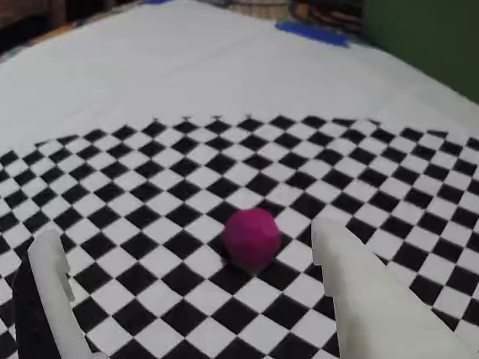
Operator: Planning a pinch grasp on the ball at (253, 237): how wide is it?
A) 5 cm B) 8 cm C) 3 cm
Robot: C) 3 cm
